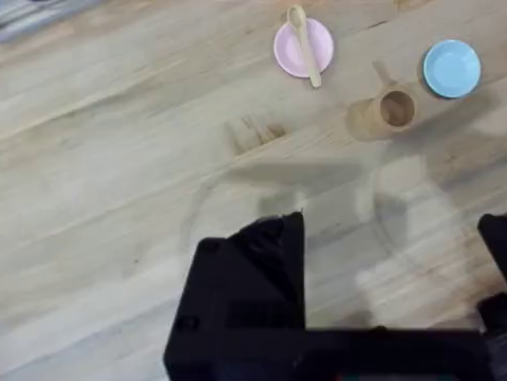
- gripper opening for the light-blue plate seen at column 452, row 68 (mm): 80
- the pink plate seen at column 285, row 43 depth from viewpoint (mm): 513
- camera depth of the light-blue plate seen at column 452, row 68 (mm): 528
